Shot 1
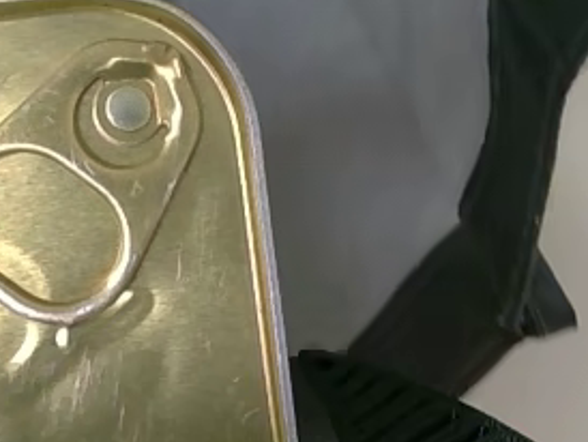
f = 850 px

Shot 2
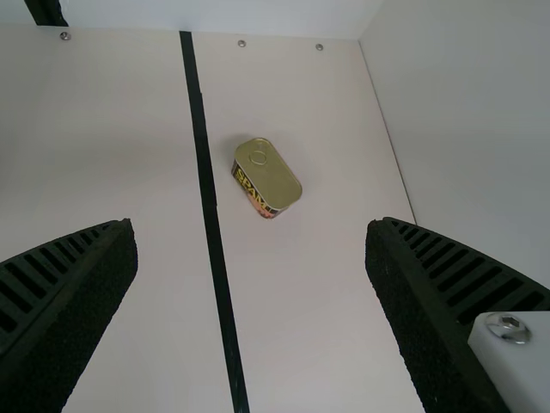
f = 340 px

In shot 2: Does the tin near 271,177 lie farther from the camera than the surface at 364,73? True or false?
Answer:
False
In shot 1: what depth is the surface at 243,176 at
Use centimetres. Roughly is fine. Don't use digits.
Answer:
Nine centimetres
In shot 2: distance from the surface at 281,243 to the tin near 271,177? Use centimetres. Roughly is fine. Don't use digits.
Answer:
Nine centimetres
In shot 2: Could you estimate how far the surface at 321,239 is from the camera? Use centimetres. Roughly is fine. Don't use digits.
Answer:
Forty-eight centimetres
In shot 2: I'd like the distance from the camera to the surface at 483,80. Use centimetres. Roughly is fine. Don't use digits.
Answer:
Forty centimetres
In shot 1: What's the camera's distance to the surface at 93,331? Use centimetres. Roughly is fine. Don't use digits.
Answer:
Nine centimetres
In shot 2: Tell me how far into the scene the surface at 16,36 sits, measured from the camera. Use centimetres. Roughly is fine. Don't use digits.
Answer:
Forty-six centimetres
